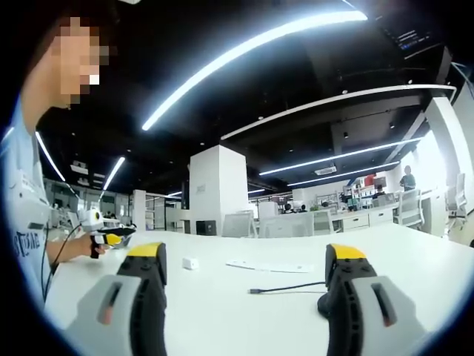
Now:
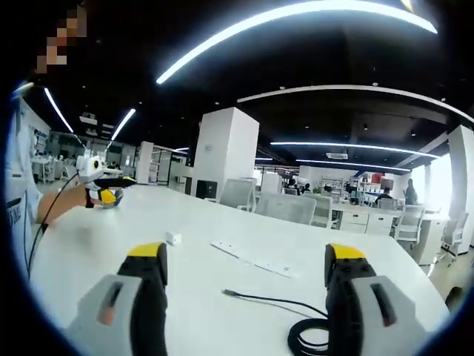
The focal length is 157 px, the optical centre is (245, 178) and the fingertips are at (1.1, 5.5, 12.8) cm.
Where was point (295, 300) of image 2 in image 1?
[318, 281]
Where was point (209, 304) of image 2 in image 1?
[239, 303]
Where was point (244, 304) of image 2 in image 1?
[269, 298]
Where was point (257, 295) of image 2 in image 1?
[280, 287]
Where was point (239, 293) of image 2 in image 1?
[263, 289]
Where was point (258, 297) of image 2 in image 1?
[281, 288]
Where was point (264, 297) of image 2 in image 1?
[287, 287]
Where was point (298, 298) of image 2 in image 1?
[319, 280]
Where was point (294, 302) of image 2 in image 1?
[317, 283]
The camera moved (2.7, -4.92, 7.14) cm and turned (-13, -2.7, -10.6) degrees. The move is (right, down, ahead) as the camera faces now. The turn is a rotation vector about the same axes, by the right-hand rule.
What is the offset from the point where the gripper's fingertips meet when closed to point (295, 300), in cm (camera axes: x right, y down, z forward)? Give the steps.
In image 1: (318, 281)
Lens distortion: too large to triangulate
Depth ≈ 23.0 cm
Right of the camera ≈ 10.1 cm
Down from the camera ≈ 24.4 cm
From the fingertips = (right, down, depth) - fingertips = (10.1, 24.4, 23.0) - (1.1, 5.5, 12.8) = (9.0, 18.9, 10.2) cm
Between the fingers? no
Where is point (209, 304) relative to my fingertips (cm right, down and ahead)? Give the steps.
In image 1: (239, 303)
Lens distortion: too large to triangulate
Depth ≈ 20.7 cm
Right of the camera ≈ -6.3 cm
Down from the camera ≈ 22.4 cm
From the fingertips = (right, down, depth) - fingertips = (-6.3, 22.4, 20.7) - (1.1, 5.5, 12.8) = (-7.4, 16.9, 7.9) cm
Between the fingers? no
